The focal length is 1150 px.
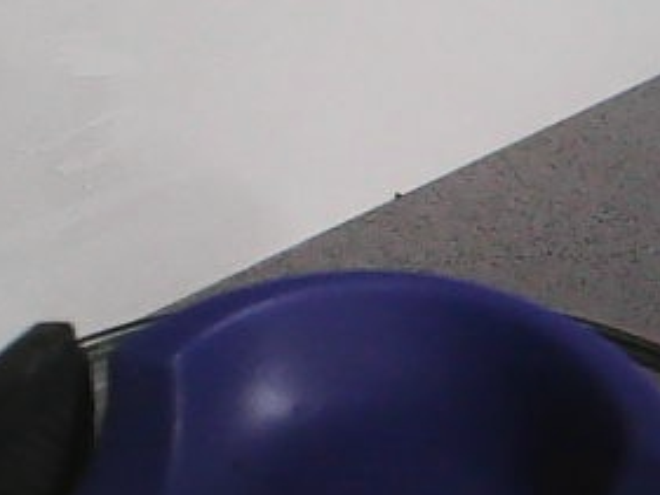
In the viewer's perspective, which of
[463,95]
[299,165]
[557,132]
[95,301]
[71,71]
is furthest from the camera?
[557,132]

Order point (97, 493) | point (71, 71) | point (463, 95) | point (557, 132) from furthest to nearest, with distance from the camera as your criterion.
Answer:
1. point (557, 132)
2. point (463, 95)
3. point (71, 71)
4. point (97, 493)

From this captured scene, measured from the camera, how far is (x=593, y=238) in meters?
0.477

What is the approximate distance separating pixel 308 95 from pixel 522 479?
34.5 centimetres

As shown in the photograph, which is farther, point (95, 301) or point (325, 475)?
point (95, 301)

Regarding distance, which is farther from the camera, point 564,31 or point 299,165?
point 564,31

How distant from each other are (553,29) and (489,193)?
0.086 meters

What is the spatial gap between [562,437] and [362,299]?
2.5 cm

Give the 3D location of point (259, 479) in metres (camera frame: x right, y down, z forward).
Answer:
(-0.006, 0.020, 0.108)

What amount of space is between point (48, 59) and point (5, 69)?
0.52 inches

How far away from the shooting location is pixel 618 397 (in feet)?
0.350

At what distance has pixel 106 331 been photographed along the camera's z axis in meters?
0.423

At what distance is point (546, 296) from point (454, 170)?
97 mm

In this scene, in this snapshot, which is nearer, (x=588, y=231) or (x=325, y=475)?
(x=325, y=475)

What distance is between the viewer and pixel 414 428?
0.113 metres

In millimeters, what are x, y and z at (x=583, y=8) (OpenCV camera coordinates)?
(119, -112, 530)

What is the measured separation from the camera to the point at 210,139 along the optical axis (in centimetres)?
42.2

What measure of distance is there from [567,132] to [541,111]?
0.018 metres

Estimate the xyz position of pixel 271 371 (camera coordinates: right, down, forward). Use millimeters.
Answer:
(-5, 12, 115)

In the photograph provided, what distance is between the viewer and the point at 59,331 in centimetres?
11.0

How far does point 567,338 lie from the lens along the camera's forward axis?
11.3 cm

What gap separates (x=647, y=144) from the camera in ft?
1.769

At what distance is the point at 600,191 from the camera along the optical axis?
0.505 meters
